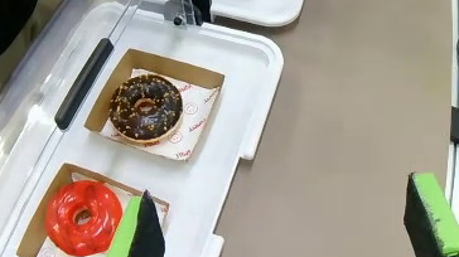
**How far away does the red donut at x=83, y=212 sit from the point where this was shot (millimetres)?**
478 mm

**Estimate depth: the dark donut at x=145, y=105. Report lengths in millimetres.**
557 mm

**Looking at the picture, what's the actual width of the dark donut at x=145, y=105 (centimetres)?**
9.2 cm

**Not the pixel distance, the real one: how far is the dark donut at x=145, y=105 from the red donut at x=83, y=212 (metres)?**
0.153 m

